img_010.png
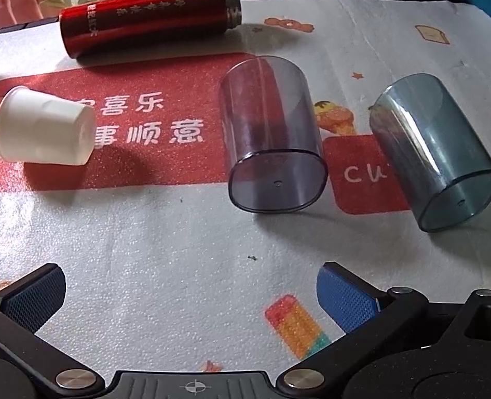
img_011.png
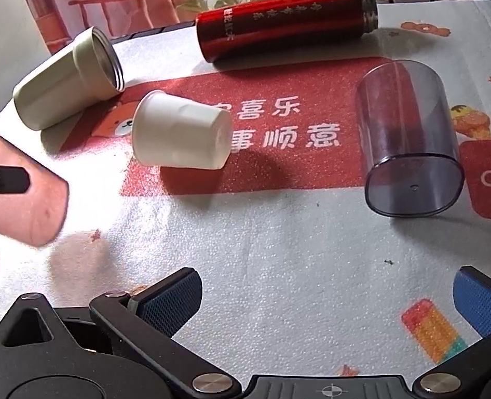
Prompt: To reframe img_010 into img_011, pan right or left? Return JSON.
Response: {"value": "left"}

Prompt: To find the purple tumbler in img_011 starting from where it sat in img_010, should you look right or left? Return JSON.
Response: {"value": "right"}

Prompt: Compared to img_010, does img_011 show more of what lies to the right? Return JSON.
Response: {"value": "no"}

